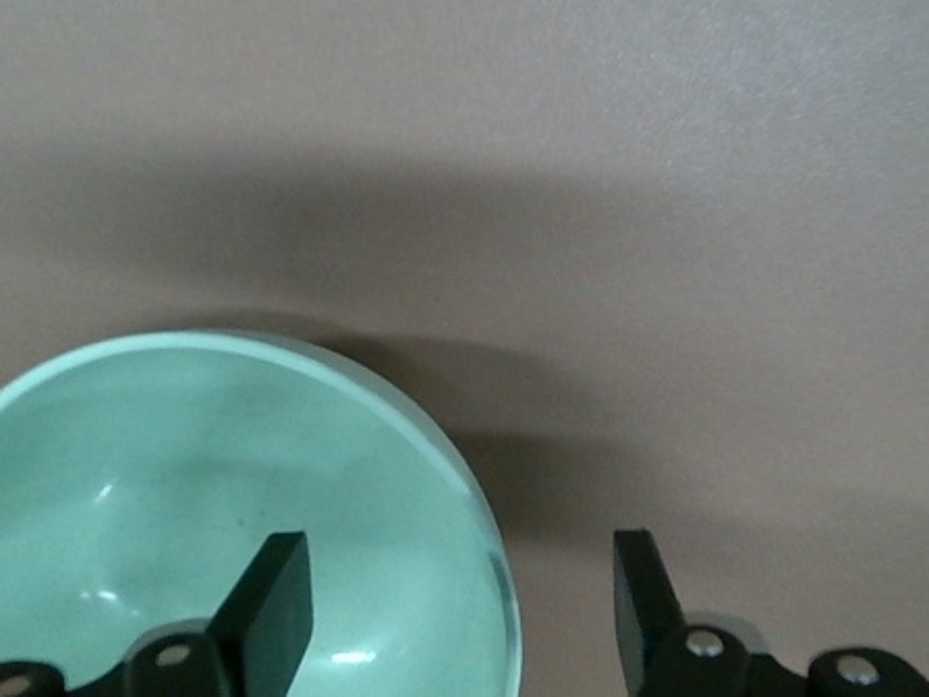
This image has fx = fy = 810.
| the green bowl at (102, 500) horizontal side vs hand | left |
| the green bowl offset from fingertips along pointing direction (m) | 0.049 |
